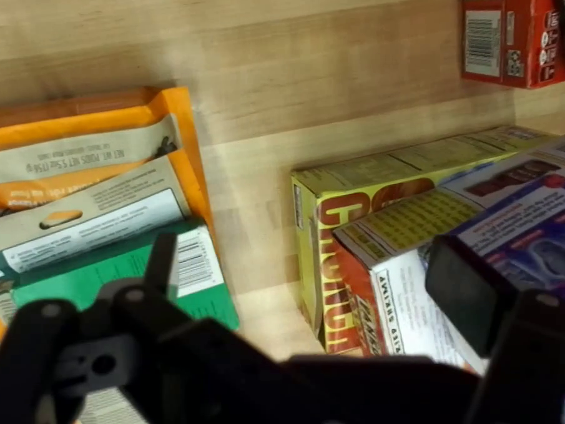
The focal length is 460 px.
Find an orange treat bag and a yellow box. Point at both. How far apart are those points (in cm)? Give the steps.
Orange treat bag: pixel (30, 153), depth ≈ 26.3 cm
Yellow box: pixel (349, 188), depth ≈ 31.7 cm
Gap across the image ≈ 19.9 cm
Depth gap = 31.7 - 26.3 = 5.4 cm
Straight-line distance = √(gap across the image² + depth gap²) = √(19.9² + 5.4²) = 20.6 cm
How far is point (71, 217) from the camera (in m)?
0.28
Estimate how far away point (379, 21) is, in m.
0.33
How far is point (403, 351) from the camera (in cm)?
29.7
